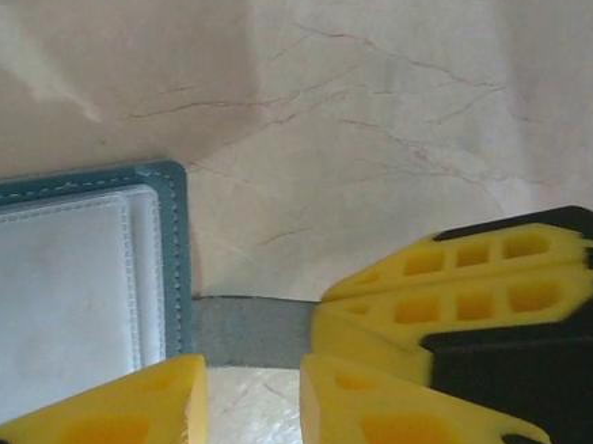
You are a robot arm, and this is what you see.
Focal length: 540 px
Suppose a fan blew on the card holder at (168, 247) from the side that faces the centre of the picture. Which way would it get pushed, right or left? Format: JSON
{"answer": "left"}

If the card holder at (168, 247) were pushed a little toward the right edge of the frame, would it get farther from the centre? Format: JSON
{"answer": "no"}

